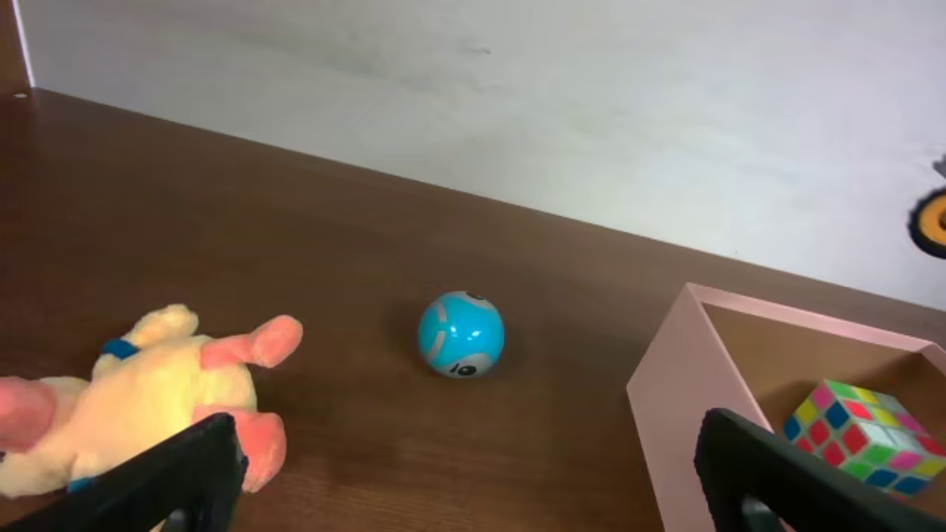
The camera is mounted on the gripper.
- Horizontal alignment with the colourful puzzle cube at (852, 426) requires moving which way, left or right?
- right
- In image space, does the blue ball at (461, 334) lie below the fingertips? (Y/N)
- N
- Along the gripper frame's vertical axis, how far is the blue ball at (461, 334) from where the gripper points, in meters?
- 0.103m down
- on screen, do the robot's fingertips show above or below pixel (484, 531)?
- above
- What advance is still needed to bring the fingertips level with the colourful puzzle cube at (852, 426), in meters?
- 0.163m
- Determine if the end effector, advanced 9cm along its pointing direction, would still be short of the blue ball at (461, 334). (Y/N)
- Y
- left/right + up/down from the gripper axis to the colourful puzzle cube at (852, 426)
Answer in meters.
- 0.247m right and 0.158m down
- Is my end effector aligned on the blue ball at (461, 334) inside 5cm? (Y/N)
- N
